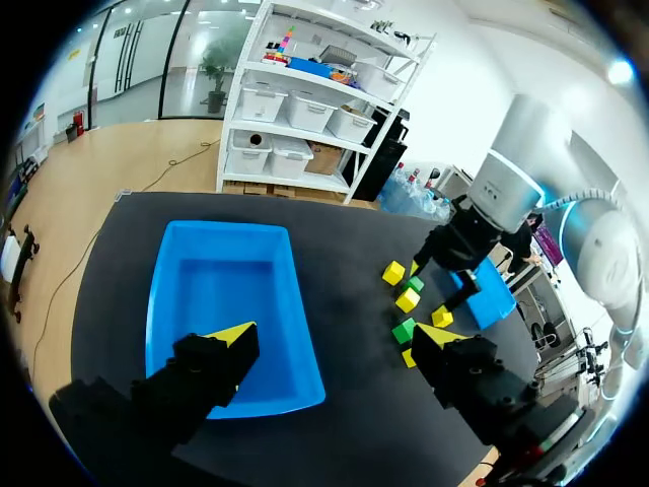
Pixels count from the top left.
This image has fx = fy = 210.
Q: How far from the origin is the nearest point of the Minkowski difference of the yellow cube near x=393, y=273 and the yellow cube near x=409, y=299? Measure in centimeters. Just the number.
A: 2.9
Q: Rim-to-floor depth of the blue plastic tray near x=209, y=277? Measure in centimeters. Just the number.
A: 6.4
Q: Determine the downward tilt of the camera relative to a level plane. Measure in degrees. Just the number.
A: 42
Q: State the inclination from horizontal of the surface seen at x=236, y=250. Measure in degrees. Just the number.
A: 86
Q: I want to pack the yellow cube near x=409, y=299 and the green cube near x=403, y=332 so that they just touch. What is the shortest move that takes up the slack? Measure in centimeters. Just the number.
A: 3.6
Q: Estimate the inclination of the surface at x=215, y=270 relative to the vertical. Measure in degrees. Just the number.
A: 89
